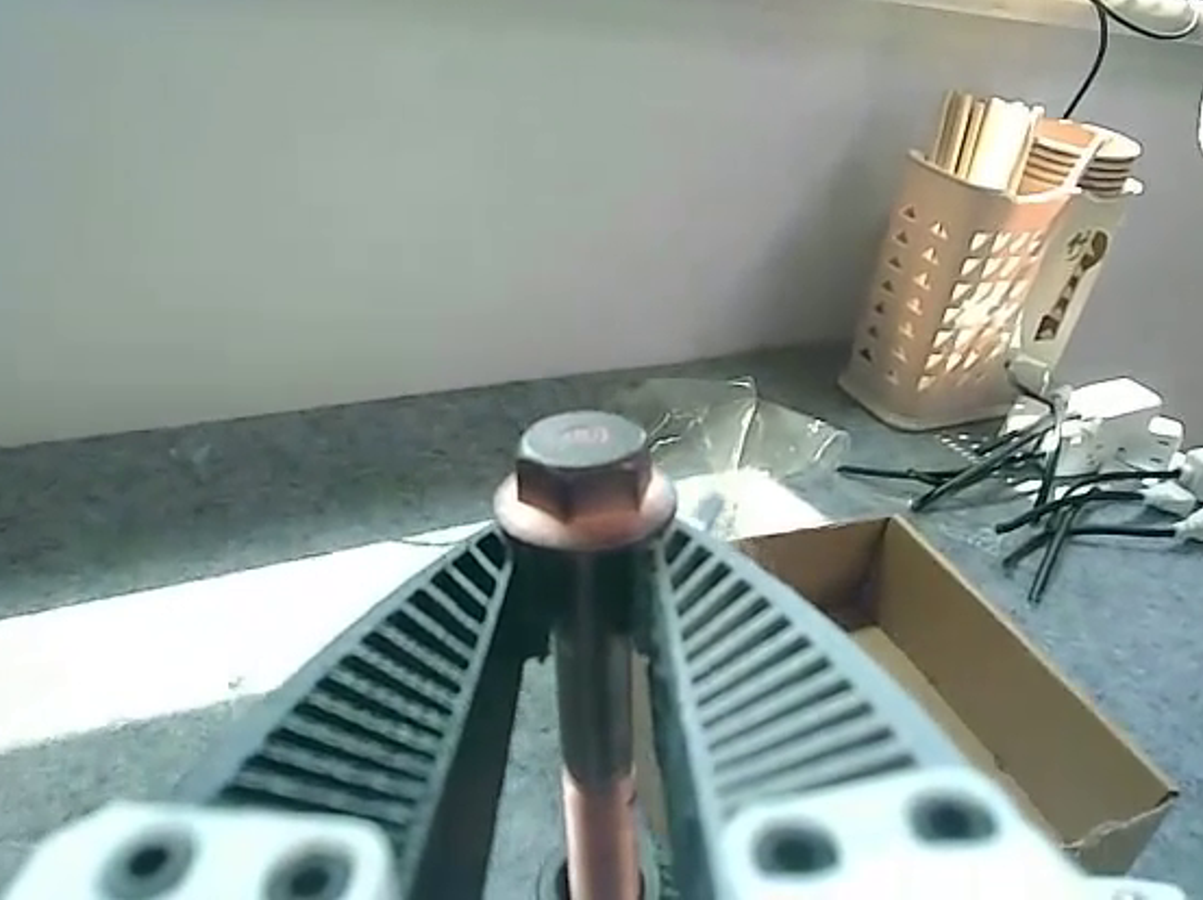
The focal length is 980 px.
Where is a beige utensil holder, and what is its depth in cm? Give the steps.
Position in the image: (962, 248)
Opposite edges: (915, 430), (980, 188)
Span in pixels = sqrt((980 - 915)^2 + (430 - 188)^2) = 251 px
Actual span: about 15.6 cm
Depth = focal length * actual span / span in pixels = 980 * 15.6 / 251 = 60.9 cm
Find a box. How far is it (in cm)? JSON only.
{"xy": [875, 575], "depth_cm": 44.4}
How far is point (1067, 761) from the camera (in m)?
0.359
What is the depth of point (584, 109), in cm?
51.9
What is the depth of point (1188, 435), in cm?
102.7
